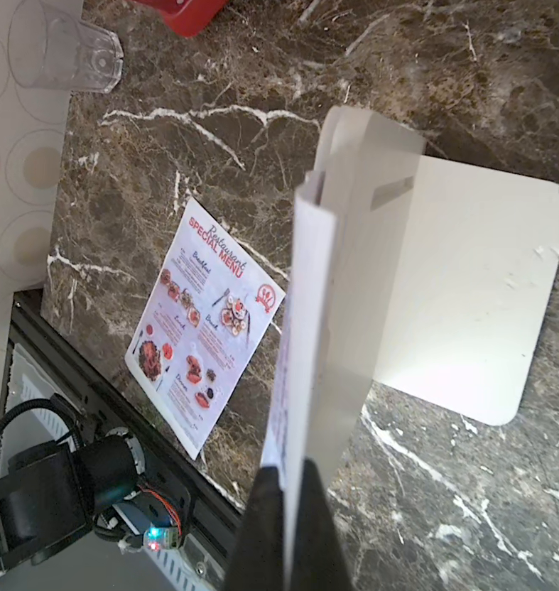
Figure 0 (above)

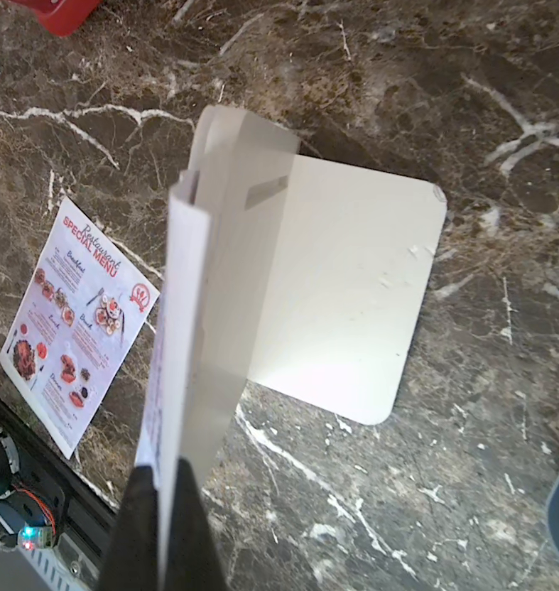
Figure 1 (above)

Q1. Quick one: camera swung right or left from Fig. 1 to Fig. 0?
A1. left

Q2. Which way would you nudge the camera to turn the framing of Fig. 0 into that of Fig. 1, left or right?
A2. right

